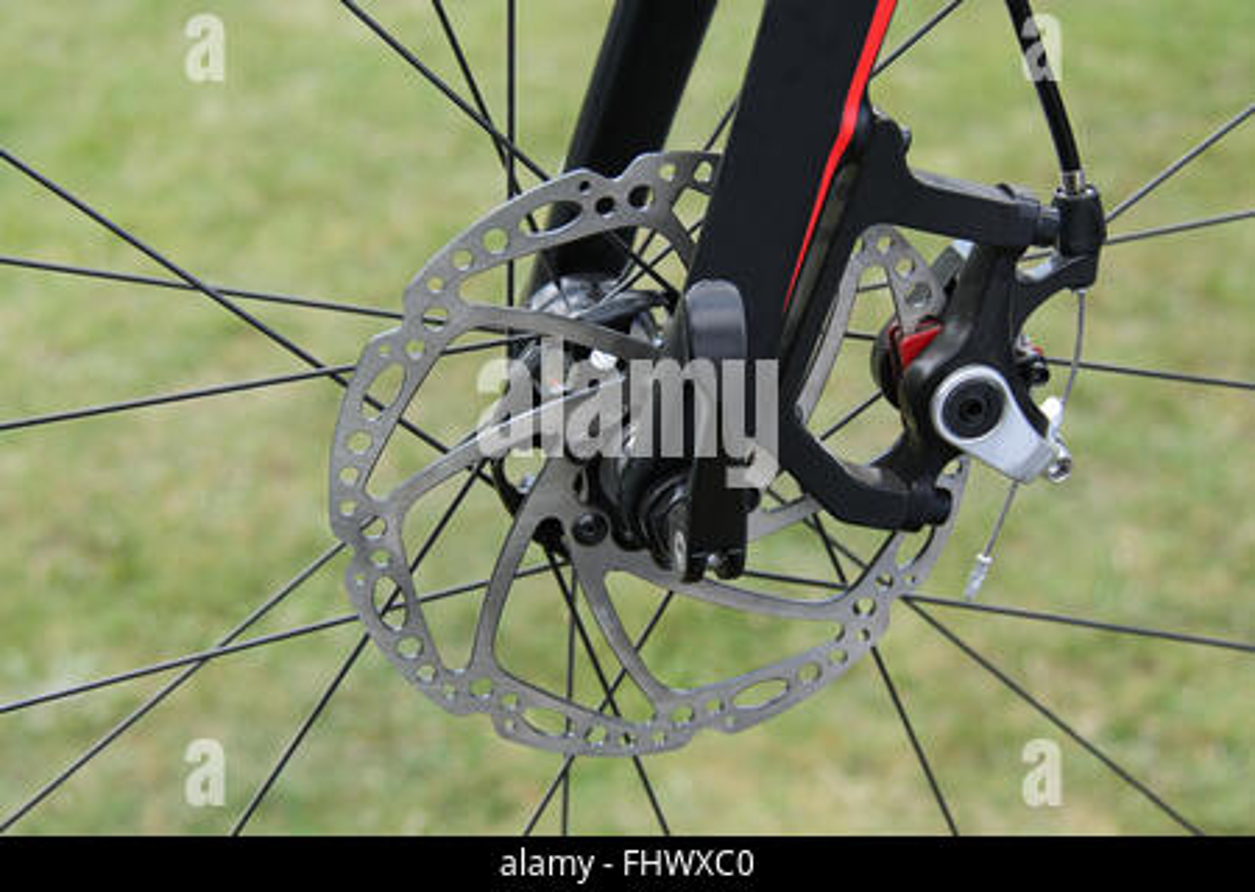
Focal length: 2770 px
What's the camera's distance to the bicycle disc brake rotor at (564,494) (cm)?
68.4 cm.
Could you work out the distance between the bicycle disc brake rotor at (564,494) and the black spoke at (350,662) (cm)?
11.4 cm.
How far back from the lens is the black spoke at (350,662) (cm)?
76.7 cm.
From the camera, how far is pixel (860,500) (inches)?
26.8 in.
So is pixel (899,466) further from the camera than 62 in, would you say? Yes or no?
No.
